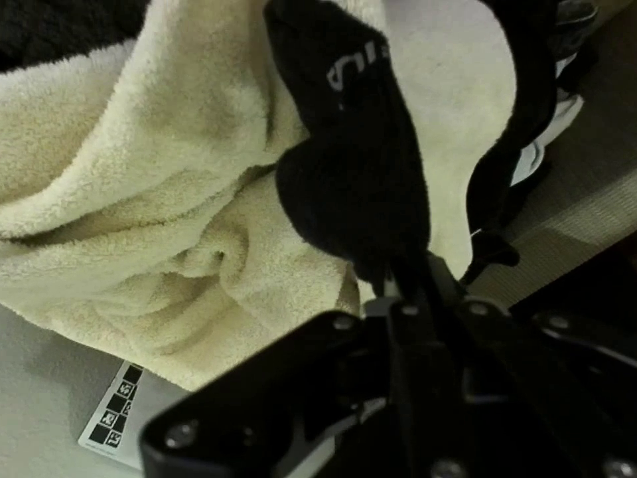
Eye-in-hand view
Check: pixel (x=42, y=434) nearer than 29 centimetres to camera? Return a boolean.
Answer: False
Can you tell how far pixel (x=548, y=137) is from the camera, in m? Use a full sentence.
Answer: The distance from the camera to pixel (x=548, y=137) is 0.620 metres.
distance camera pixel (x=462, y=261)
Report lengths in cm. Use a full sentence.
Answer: From where the picture was taken, pixel (x=462, y=261) is about 40.5 centimetres away.
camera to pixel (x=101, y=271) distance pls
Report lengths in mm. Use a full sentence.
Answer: Pixel (x=101, y=271) lies at roughly 284 millimetres from the camera.
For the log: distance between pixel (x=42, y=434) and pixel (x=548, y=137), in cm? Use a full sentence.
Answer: A straight line from pixel (x=42, y=434) to pixel (x=548, y=137) would be 72.9 centimetres long.
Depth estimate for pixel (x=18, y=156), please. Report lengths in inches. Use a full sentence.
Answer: Looking through the camera, pixel (x=18, y=156) is about 9.6 inches away.
